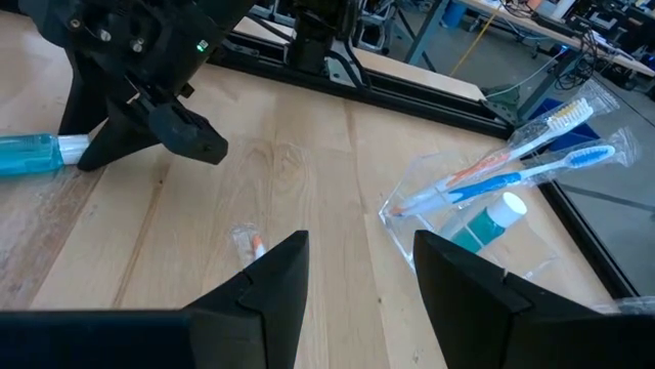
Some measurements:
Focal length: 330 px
### Relative to the white cap at (508, 209), is the camera's pointing error a rightward one?
no

### To come at the white cap at (508, 209) from its side facing away from the gripper, should you approach it from its right or left, in the camera's view?
right

